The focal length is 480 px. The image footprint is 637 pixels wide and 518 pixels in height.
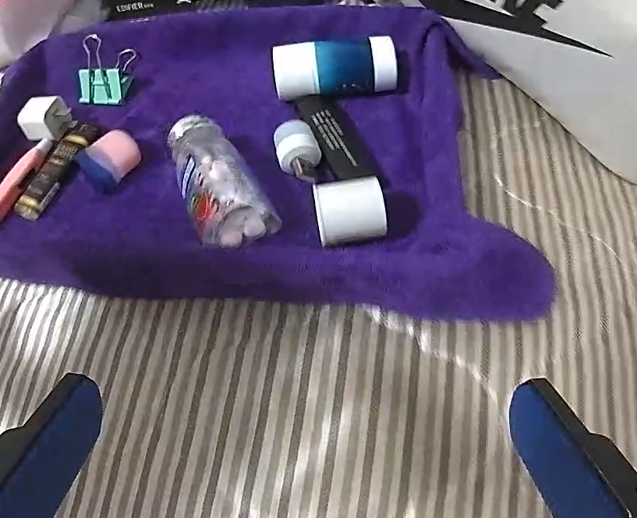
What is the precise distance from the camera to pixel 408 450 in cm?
19.0

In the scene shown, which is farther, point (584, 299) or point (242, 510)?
point (584, 299)

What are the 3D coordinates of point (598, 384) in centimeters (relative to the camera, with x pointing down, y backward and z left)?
(6.0, -19.3, -13.1)

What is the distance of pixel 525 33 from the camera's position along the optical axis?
0.788 ft

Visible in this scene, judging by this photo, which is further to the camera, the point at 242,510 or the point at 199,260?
the point at 199,260

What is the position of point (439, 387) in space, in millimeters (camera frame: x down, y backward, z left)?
(57, -203, -54)

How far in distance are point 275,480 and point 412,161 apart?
18.2 cm

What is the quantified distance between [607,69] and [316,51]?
0.566 ft

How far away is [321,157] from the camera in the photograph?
268mm

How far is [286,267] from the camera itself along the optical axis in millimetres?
203

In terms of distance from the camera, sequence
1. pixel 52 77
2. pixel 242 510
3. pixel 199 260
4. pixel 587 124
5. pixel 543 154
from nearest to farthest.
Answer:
1. pixel 242 510
2. pixel 199 260
3. pixel 587 124
4. pixel 543 154
5. pixel 52 77

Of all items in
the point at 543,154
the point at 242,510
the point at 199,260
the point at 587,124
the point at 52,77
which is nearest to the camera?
the point at 242,510

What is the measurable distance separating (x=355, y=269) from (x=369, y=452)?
0.256ft

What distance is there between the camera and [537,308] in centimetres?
21.0

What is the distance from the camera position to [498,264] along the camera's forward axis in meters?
0.198

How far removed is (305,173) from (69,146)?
169 mm

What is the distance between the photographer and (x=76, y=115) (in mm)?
322

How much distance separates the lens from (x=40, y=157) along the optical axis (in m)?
0.295

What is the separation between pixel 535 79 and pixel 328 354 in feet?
0.667

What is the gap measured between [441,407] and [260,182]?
0.510ft

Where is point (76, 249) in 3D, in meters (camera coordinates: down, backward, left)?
(-0.004, -0.216, 0.120)

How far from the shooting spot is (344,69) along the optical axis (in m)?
0.276
